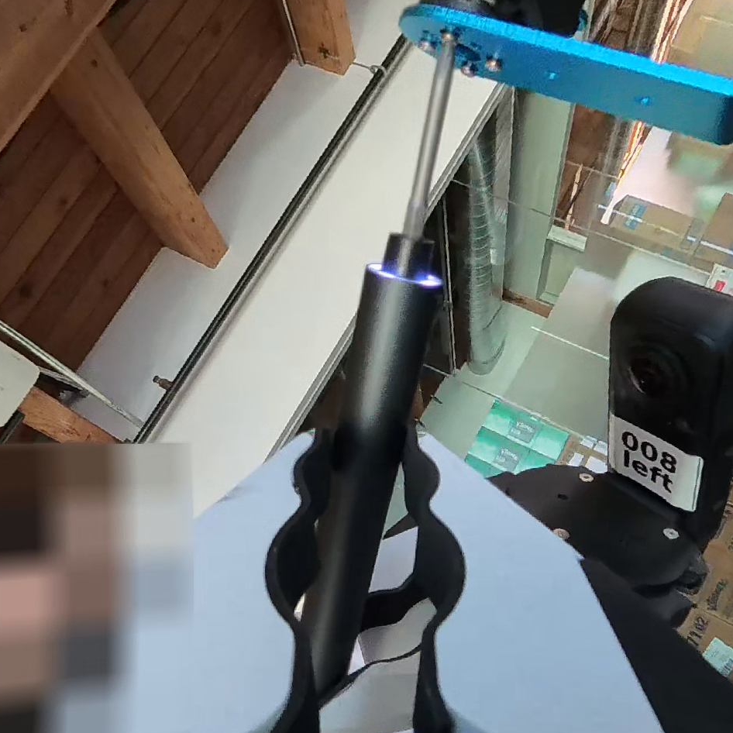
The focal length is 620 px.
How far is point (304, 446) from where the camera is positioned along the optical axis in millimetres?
123

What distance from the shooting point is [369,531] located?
14.2 cm

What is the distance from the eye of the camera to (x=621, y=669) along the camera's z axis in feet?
0.230

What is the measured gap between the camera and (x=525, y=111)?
4475 millimetres

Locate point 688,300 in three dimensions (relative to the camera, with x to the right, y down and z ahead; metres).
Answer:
(0.099, -0.017, 0.196)

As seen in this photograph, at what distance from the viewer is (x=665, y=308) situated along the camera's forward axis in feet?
0.644

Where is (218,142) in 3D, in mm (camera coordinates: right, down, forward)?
(-684, -1002, 3271)

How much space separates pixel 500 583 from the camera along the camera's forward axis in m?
0.085

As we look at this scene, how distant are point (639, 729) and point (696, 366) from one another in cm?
15.2

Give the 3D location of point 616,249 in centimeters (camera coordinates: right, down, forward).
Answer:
(112.9, -47.2, 291.7)

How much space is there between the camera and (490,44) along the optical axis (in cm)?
12.3

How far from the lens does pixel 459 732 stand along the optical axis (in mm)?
63

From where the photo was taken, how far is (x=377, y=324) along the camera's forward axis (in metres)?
0.132
